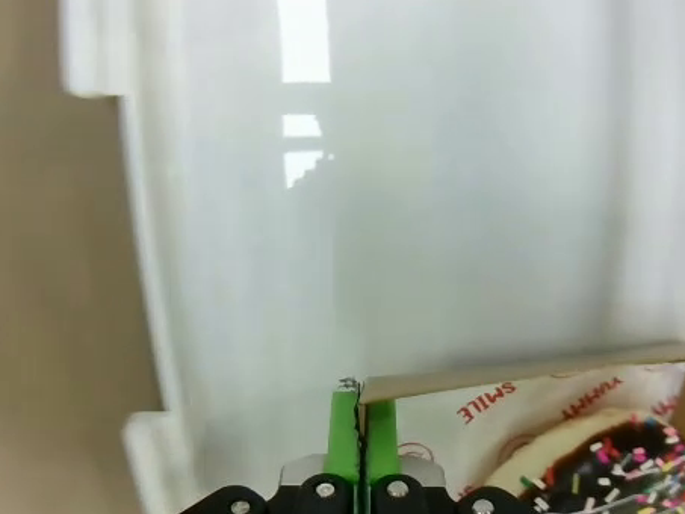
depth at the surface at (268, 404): 18 centimetres.
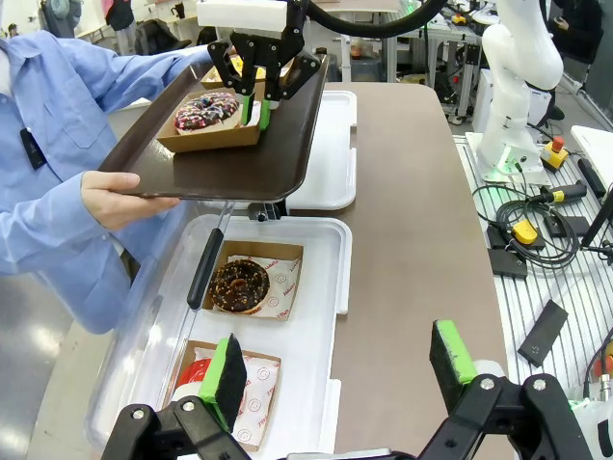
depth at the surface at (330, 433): 37 centimetres.
